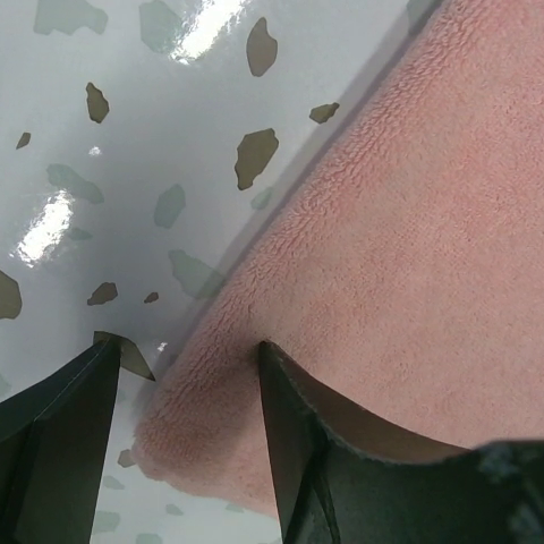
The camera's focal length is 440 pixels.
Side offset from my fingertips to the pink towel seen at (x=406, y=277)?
Close to 7.5 centimeters to the right.
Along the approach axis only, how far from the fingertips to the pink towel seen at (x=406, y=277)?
Roughly 1.8 centimeters.
